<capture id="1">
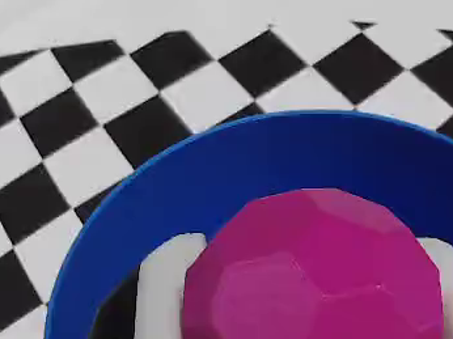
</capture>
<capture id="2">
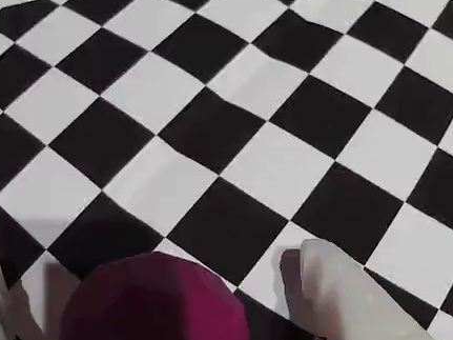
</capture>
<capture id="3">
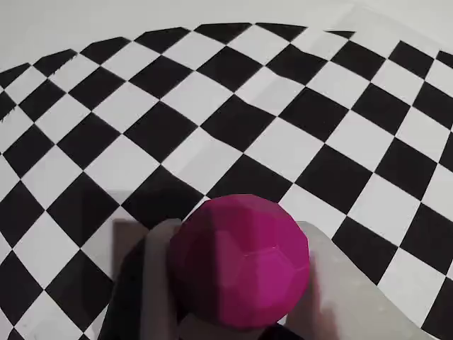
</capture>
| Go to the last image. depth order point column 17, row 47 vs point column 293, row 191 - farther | point column 17, row 47 |
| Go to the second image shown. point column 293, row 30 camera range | 16.4 cm |
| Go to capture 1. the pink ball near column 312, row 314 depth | 8.6 cm |
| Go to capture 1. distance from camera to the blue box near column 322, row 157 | 15.7 cm |
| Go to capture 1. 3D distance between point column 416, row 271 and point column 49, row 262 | 10.9 cm |
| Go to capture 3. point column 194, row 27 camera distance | 17.0 cm |
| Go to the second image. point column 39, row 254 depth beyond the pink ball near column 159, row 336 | 4.0 cm |
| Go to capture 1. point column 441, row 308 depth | 9.2 cm |
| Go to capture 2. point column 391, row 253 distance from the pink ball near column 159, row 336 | 6.2 cm |
